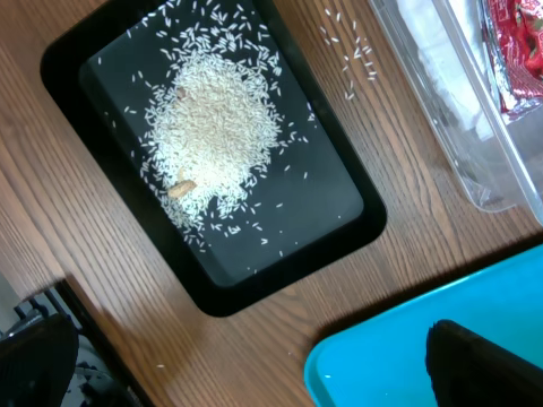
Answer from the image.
> What's the range from the camera to the surface at 19,79 in m?
Somewhere near 0.322 m.
> How much distance separates the camera from the surface at 100,294 in m?
0.373 m from the camera.
> distance from camera to the surface at 121,192 in m?
Estimated at 0.344 m.
> From the camera, how far is the surface at 520,207 in m?
Its depth is about 0.348 m.
> is the surface at 301,305 further away than 0.63 m from cam
No.
> What is the distance between the surface at 174,223 and the surface at 301,305, measured point to point in m?
Straight line: 0.151 m.
> How far into the scene is the surface at 174,223, counting from the camera in m?
The depth is 0.351 m.
